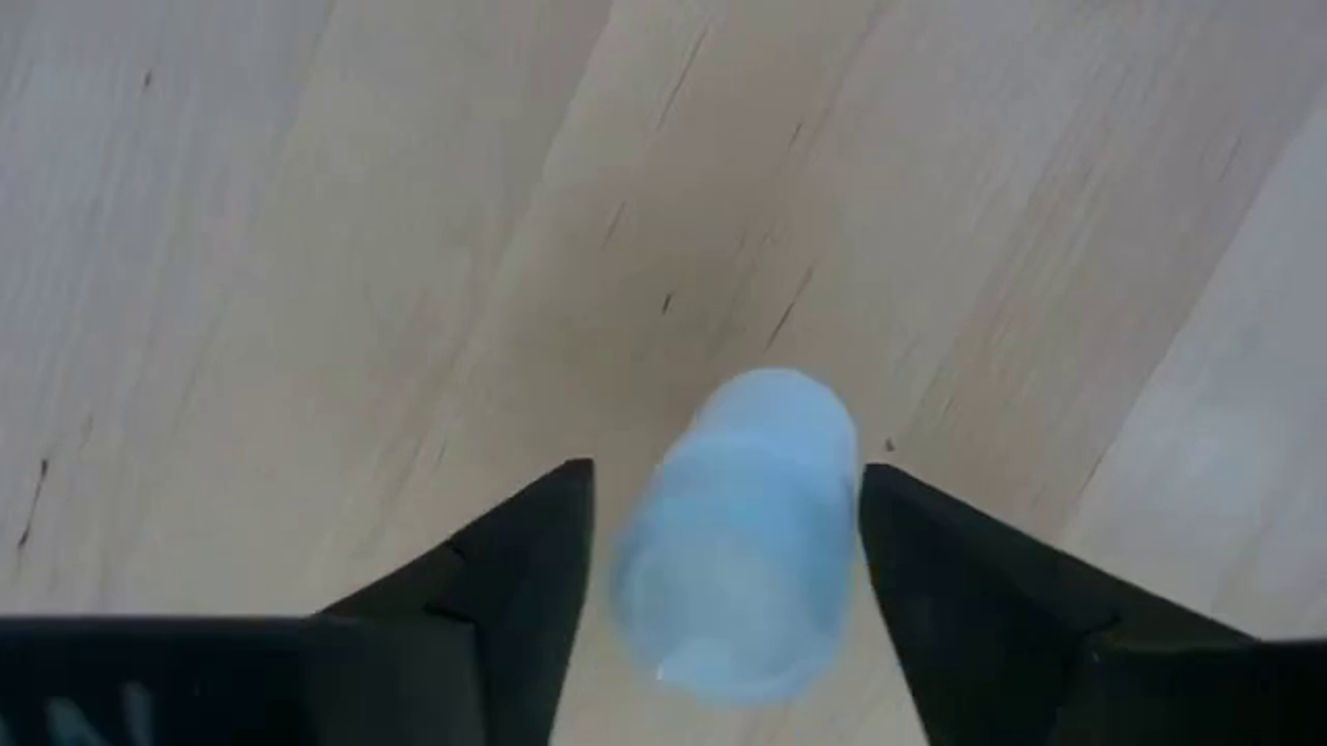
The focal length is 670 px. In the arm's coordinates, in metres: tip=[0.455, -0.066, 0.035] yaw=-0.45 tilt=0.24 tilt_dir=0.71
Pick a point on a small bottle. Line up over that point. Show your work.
Small bottle: pixel (735, 546)
Where the gripper would land: (731, 496)
Gap right in the picture: about -0.005 m
Gap up in the picture: about 0.004 m
Picture right, in the arm's axes = (cos(yaw), sin(yaw)) = (cos(-0.45), sin(-0.45)) = (0.900, -0.435)
Picture up, in the arm's axes = (-sin(yaw), cos(yaw)) = (0.435, 0.900)
Move = gap right * picture right + gap up * picture up = -0.005 * (0.900, -0.435) + 0.004 * (0.435, 0.900) = (-0.003, 0.006) m
Target = tip + move = (0.455, -0.066) + (-0.003, 0.006) = (0.452, -0.060) m
Distance to move = sqrt((-0.003)^2 + 0.006^2) = 0.007 m
Lined up before the move (within 0.02 m)? 0.007 < 0.02, so yes
